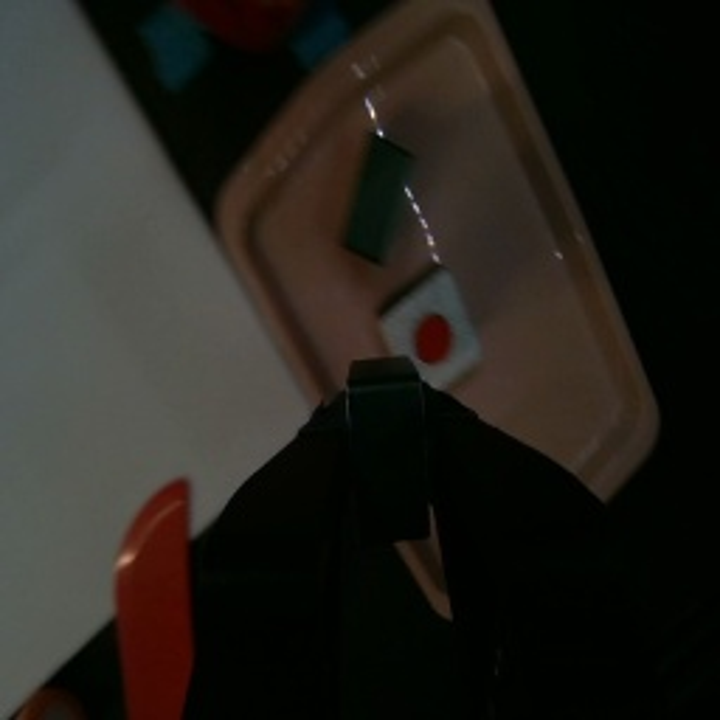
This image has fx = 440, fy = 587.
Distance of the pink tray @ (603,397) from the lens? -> around 276mm
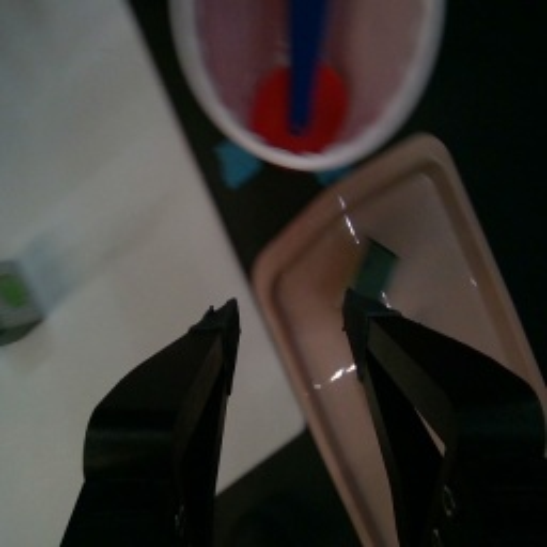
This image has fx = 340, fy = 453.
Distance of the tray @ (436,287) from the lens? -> around 246mm
